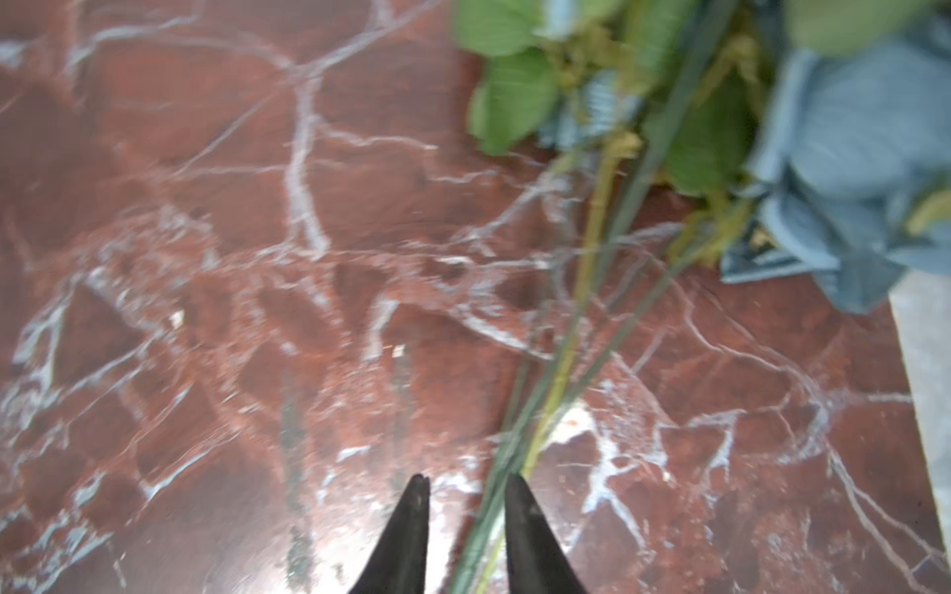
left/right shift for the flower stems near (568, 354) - 0.053 m to the right
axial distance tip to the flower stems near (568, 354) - 0.071 m
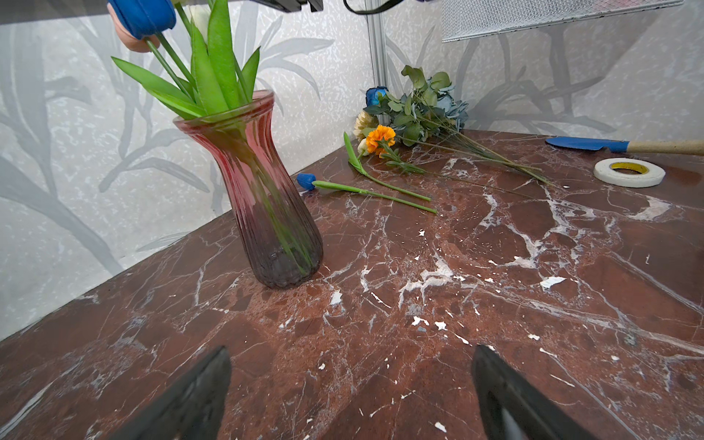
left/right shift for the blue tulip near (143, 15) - 0.130 m to the left
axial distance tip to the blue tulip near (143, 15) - 0.136 m
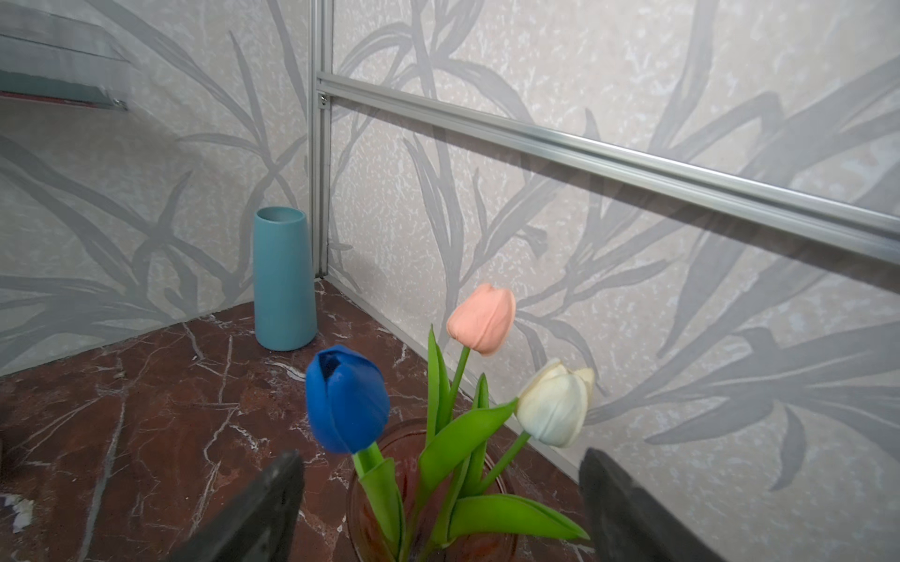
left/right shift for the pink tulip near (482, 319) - 0.028 m to the right
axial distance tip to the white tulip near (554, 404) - 0.056 m
